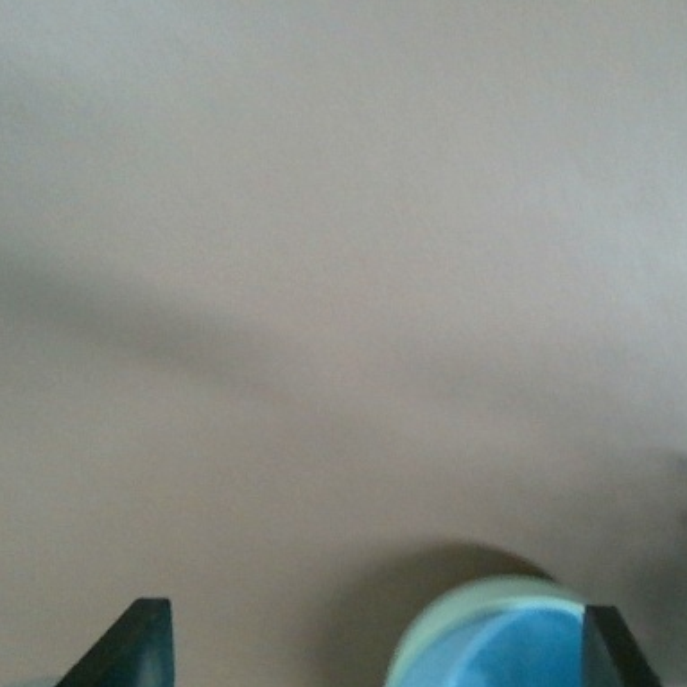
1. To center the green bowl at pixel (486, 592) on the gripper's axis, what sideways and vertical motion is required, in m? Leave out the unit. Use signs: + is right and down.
[0.042, 0.057]
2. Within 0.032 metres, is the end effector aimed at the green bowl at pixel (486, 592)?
nope
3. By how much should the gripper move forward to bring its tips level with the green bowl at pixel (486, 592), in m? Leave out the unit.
0.171
